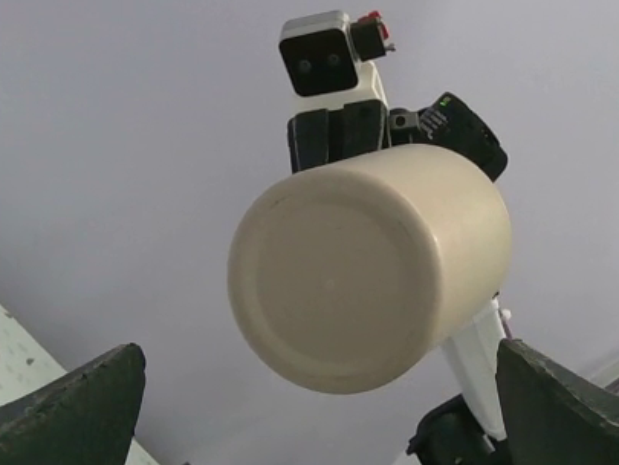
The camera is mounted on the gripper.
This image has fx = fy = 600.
Comparing the spot at (431, 320) and the spot at (205, 117), the smaller distance from the camera belongs to the spot at (431, 320).
The spot at (109, 441) is at a depth of 0.125m.
The distance between the lens and the spot at (37, 161) is 0.779m.
From the viewpoint of this photo, the spot at (294, 155) is 0.344m away.
